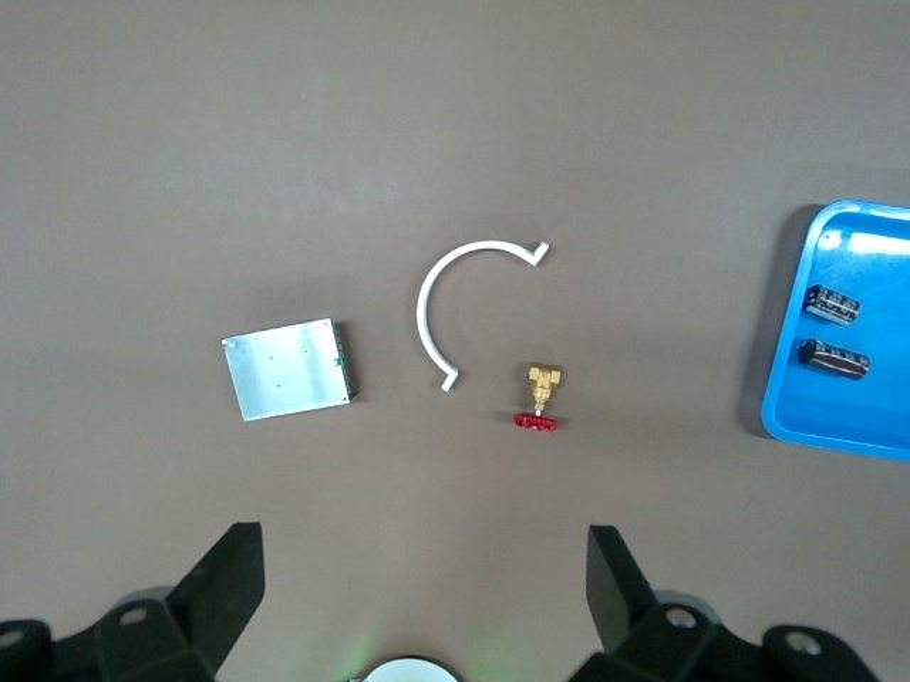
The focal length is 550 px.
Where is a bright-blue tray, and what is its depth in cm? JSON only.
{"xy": [858, 242], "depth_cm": 58.8}
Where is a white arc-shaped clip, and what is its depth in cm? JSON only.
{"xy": [532, 256], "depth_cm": 59.6}
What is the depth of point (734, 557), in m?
0.66
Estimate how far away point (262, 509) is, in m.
0.69
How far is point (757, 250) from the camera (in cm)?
59.9
